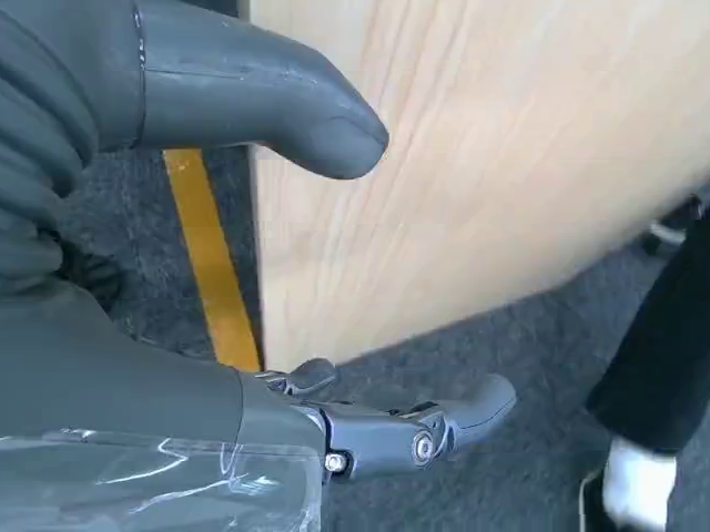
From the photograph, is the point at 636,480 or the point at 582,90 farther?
the point at 636,480

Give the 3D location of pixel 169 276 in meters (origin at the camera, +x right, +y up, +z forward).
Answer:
(-0.278, -0.016, 0.743)

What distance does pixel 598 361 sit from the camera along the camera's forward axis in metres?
0.852

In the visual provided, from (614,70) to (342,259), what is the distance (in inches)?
8.63

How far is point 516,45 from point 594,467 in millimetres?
772

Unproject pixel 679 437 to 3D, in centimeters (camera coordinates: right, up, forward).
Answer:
(41.5, -22.0, 57.9)

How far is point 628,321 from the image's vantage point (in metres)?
0.904

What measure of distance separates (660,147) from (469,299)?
1.109ft

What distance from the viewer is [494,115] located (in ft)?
0.869

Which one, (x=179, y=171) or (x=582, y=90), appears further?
(x=179, y=171)

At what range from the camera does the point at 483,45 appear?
0.683 ft

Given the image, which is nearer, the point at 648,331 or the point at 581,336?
the point at 648,331

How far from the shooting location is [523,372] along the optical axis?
0.808 m

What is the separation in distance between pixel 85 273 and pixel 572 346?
80.5 cm

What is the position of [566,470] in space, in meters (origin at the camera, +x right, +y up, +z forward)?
(0.345, -0.334, 0.752)

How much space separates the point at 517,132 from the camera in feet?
0.950

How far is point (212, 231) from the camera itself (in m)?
0.789

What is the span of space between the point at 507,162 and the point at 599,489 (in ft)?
2.028

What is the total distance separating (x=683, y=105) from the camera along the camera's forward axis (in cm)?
34.6

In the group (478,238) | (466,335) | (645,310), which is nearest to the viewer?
(478,238)

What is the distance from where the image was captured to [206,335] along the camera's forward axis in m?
0.718

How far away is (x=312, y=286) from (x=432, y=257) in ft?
0.408

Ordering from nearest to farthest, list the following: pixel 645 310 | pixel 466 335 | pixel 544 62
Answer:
1. pixel 544 62
2. pixel 645 310
3. pixel 466 335
